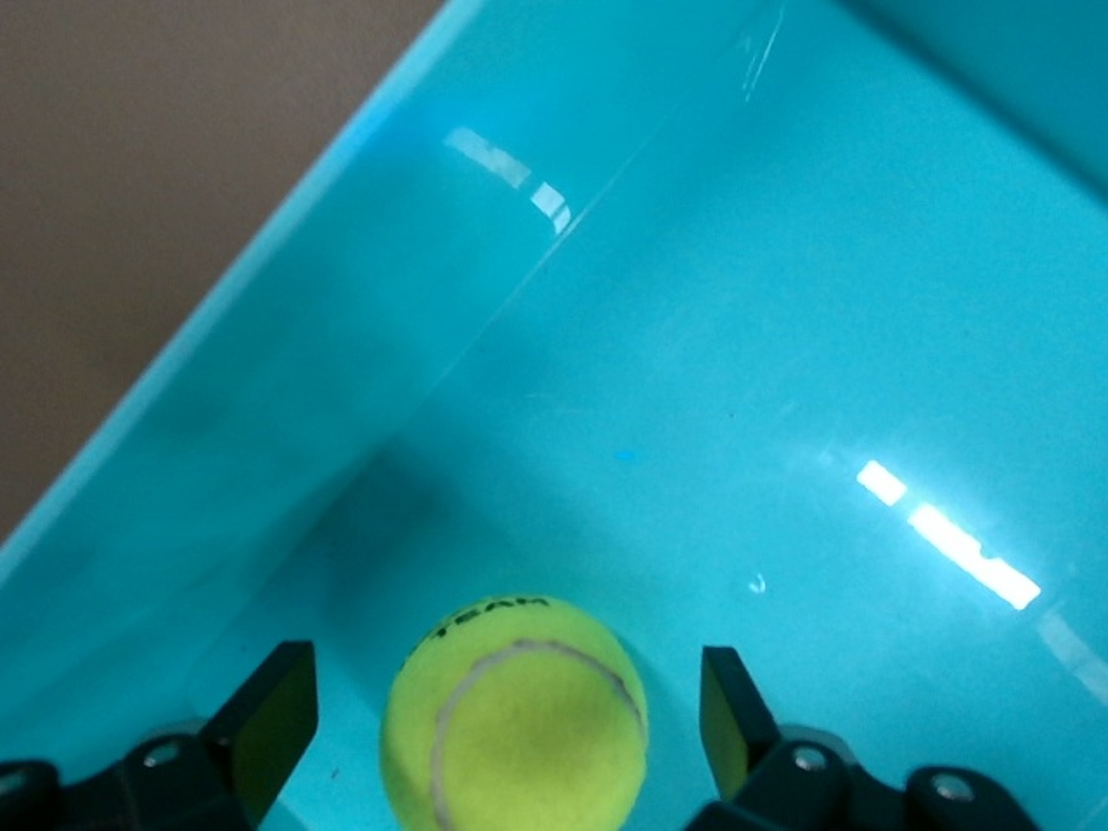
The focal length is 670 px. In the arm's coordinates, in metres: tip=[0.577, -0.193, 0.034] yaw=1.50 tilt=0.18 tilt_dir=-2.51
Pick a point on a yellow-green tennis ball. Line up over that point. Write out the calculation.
Yellow-green tennis ball: at (513, 727)
Where the gripper would land: (514, 662)
Error right in the picture ≈ 0.004 m
Error up in the picture ≈ -0.005 m
Picture right, in the arm's axes = (cos(yaw), sin(yaw)) = (cos(1.50), sin(1.50)) = (0.071, 0.997)
Picture up, in the arm's axes = (-sin(yaw), cos(yaw)) = (-0.997, 0.071)
Move = error right × picture right + error up × picture up = 0.004 × (0.071, 0.997) + (-0.005) × (-0.997, 0.071) = (0.005, 0.004) m
New position = tip + move = (0.577, -0.193) + (0.005, 0.004) = (0.582, -0.189) m
Distance to move = √(0.005² + 0.004²) = 0.006 m
Lined up before the move (within 0.02 m)? 0.006 < 0.02, so yes
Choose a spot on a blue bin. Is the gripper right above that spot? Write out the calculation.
Blue bin: at (682, 319)
Where the gripper would land: (514, 662)
Error right in the picture ≈ 0.045 m
Error up in the picture ≈ 0.089 m
Picture right, in the arm's axes = (cos(yaw), sin(yaw)) = (cos(1.50), sin(1.50)) = (0.071, 0.997)
Picture up, in the arm's axes = (-sin(yaw), cos(yaw)) = (-0.997, 0.071)
Move = error right × picture right + error up × picture up = 0.045 × (0.071, 0.997) + 0.089 × (-0.997, 0.071) = (-0.086, 0.051) m
New position = tip + move = (0.577, -0.193) + (-0.086, 0.051) = (0.491, -0.142) m
Distance to move = √((-0.086)² + 0.051²) = 0.100 m
Lined up (within 0.02 m)? 0.100 ≥ 0.02, so no
